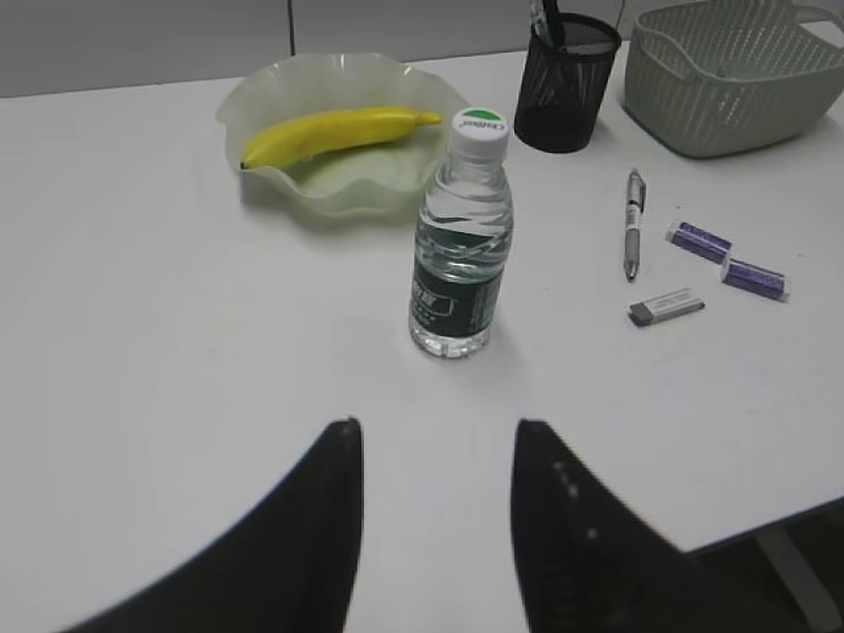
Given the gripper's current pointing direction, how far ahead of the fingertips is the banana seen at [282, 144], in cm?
Close to 42.5 centimeters.

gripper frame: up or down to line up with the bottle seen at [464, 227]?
For pointing at the bottle seen at [464, 227], the required vertical shift in gripper coordinates is down.

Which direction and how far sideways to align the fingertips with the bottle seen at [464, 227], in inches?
For the bottle seen at [464, 227]: 0.8 inches to the right.

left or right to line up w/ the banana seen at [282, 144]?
Confirmed: left.

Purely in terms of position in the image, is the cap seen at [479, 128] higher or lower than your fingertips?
The cap seen at [479, 128] is higher in the image.

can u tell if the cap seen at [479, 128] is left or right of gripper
I'm going with right.

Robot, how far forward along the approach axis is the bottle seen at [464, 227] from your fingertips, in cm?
Something like 24.8 centimeters.

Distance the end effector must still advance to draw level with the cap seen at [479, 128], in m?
0.244 meters from the fingertips.

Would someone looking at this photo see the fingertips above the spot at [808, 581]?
Yes.

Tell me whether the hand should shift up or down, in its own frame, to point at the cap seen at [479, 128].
In the end effector's frame, pointing straight at the cap seen at [479, 128] requires the gripper to move up.

